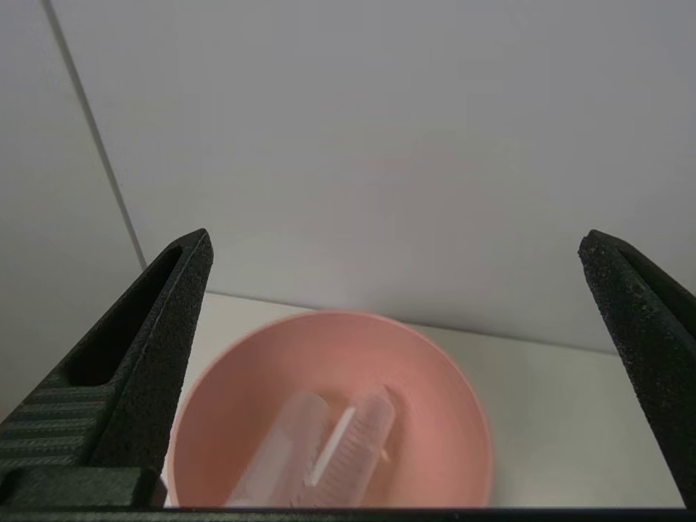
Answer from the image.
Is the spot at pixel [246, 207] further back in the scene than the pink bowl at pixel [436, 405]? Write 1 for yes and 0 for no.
1
